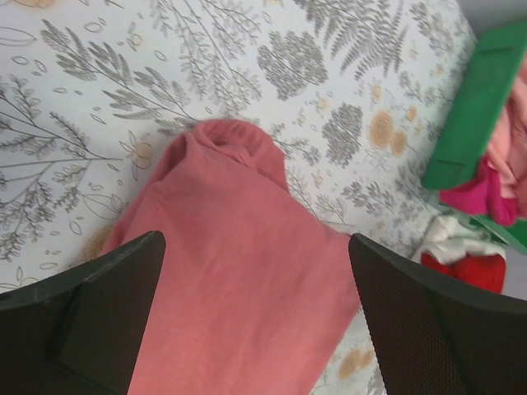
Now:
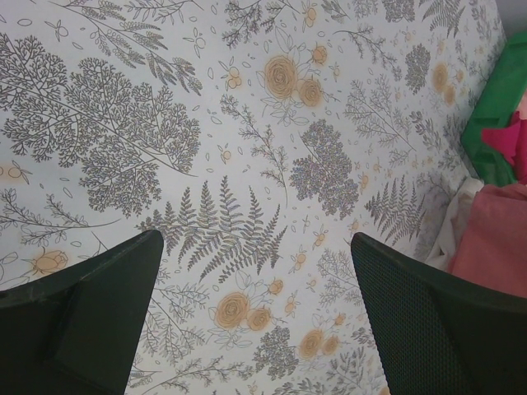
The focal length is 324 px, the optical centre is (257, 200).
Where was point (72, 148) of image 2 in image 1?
out of view
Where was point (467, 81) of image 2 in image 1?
[423, 115]
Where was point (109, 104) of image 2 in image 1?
out of view
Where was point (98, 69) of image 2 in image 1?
out of view
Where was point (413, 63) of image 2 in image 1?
[336, 132]
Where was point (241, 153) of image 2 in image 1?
hidden
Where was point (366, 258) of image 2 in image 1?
on the gripper
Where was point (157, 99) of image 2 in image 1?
out of view
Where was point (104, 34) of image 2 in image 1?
out of view
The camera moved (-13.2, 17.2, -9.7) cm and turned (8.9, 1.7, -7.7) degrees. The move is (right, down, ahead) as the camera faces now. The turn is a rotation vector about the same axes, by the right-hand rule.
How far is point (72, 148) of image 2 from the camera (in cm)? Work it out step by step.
In image 1: out of view, so can't triangulate
Depth by eye ≈ 22.3 cm
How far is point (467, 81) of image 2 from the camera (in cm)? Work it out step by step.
In image 1: (423, 115)
Lens distortion: small
With the camera's turn undone = (423, 115) rotated by (-8.9, -1.7, 7.7) degrees = (414, 189)
Disparity in y = 189 - 81 = 108 px
Pixels from centre = 189 - 200 = -11 px
Depth = (focal length × move down - pixels from centre × move ahead) / disparity = (324 × 17.2 - (-11) × (-9.7)) / 108 = (5572.8 - 106.7) / 108 = 5466.1 / 108 = 50.6 cm
